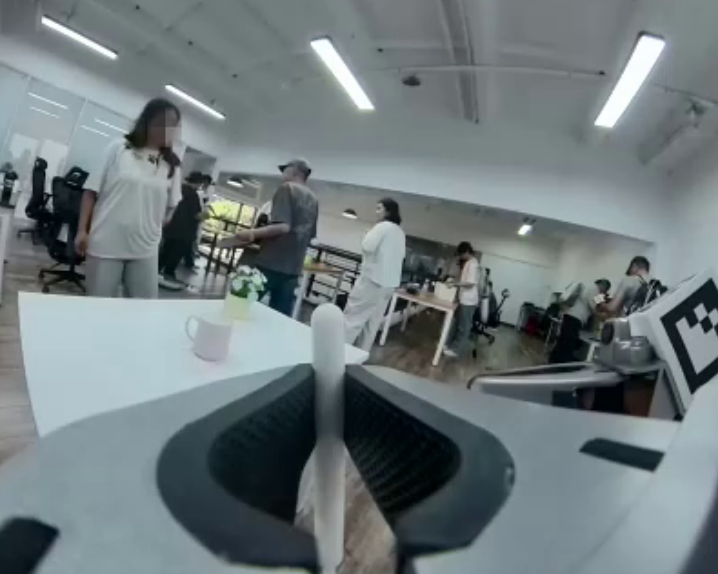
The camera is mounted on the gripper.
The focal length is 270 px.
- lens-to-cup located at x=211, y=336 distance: 0.58 m
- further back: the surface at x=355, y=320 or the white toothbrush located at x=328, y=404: the surface at x=355, y=320
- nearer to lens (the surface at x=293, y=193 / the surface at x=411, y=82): the surface at x=293, y=193
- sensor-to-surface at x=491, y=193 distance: 3.44 m
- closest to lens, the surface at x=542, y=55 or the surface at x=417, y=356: the surface at x=542, y=55
